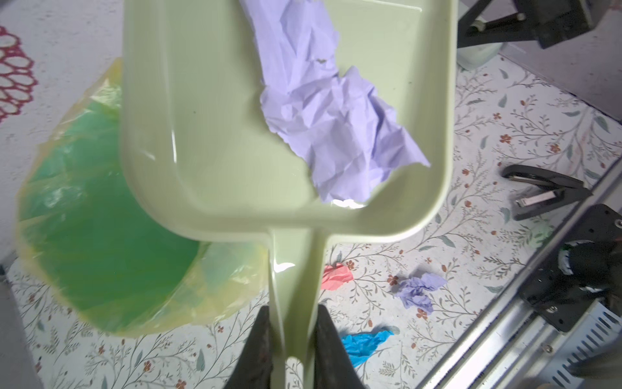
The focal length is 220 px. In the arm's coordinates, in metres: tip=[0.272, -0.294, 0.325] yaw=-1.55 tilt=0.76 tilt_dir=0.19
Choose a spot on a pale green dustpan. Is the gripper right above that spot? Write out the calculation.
Pale green dustpan: at (236, 135)
Spot straight below the gripper: (290, 319)
Offset right in the picture ≈ -0.021 m
Offset up in the picture ≈ 0.073 m
Picture right, in the arm's axes = (cos(yaw), sin(yaw)) = (cos(-1.55), sin(-1.55)) = (0.021, -1.000)
Picture up, in the arm's axes = (-sin(yaw), cos(yaw)) = (1.000, 0.021)
Move = offset right × picture right + offset up × picture up = -0.021 × (0.021, -1.000) + 0.073 × (1.000, 0.021) = (0.073, 0.023) m
Goal = tip + move = (0.272, -0.294) + (0.073, 0.023) = (0.345, -0.271) m
Length of the move = √(0.073² + 0.023²) = 0.077 m
Lined up (within 0.02 m)? 0.077 ≥ 0.02, so no
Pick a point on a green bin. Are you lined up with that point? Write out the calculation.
Green bin: at (100, 219)
Spot straight below the gripper: (290, 319)
Offset right in the picture ≈ -0.221 m
Offset up in the picture ≈ 0.065 m
Picture right, in the arm's axes = (cos(yaw), sin(yaw)) = (cos(-1.55), sin(-1.55)) = (0.021, -1.000)
Picture up, in the arm's axes = (-sin(yaw), cos(yaw)) = (1.000, 0.021)
Move = offset right × picture right + offset up × picture up = -0.221 × (0.021, -1.000) + 0.065 × (1.000, 0.021) = (0.060, 0.222) m
Goal = tip + move = (0.272, -0.294) + (0.060, 0.222) = (0.332, -0.072) m
Length of the move = √(0.060² + 0.222²) = 0.230 m
Lined up (within 0.02 m)? 0.230 ≥ 0.02, so no
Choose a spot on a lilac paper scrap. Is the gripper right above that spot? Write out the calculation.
Lilac paper scrap: at (323, 100)
Spot straight below the gripper: (290, 319)
Offset right in the picture ≈ 0.018 m
Offset up in the picture ≈ 0.084 m
Picture right, in the arm's axes = (cos(yaw), sin(yaw)) = (cos(-1.55), sin(-1.55)) = (0.021, -1.000)
Picture up, in the arm's axes = (-sin(yaw), cos(yaw)) = (1.000, 0.021)
Move = offset right × picture right + offset up × picture up = 0.018 × (0.021, -1.000) + 0.084 × (1.000, 0.021) = (0.084, -0.016) m
Goal = tip + move = (0.272, -0.294) + (0.084, -0.016) = (0.356, -0.310) m
Length of the move = √(0.084² + (-0.016)²) = 0.086 m
Lined up (within 0.02 m)? 0.086 ≥ 0.02, so no
